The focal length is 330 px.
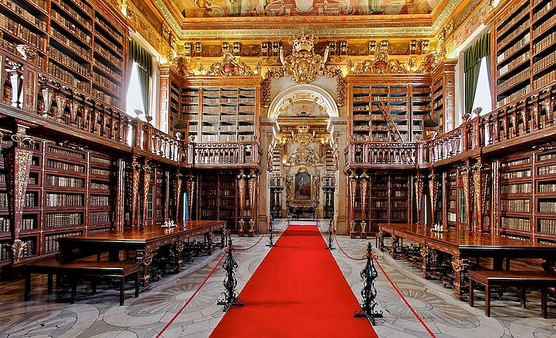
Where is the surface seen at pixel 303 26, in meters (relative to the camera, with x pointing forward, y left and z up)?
(12.91, -1.00, 5.63)

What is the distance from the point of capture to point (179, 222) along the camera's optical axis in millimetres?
7398

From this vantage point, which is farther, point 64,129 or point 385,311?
point 64,129

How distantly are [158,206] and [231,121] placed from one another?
168 inches

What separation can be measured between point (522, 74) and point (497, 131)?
2.27 m

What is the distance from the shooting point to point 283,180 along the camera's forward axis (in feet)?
67.5

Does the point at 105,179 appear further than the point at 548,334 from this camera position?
Yes

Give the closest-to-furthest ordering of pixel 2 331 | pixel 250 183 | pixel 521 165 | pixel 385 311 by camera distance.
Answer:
pixel 2 331
pixel 385 311
pixel 521 165
pixel 250 183

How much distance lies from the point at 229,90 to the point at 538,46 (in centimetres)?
914

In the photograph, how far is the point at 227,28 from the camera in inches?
513

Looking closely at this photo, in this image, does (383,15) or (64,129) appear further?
(383,15)

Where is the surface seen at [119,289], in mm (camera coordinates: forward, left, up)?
(4355, 2122, -1611)

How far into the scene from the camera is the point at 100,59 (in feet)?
27.3

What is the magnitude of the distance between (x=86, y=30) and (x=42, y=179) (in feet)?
13.2

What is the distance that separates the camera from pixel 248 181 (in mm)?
11336

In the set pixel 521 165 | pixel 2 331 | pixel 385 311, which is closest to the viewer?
pixel 2 331

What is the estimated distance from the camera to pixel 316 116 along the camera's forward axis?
60.8 ft

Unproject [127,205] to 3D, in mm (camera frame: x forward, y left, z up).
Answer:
(7770, 3586, -870)

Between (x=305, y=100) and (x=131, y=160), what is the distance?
832cm

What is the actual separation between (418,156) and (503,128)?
4.14 metres

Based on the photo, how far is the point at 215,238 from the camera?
1038 centimetres

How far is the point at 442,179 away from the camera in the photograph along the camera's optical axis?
32.0 ft

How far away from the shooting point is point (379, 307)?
3771 millimetres
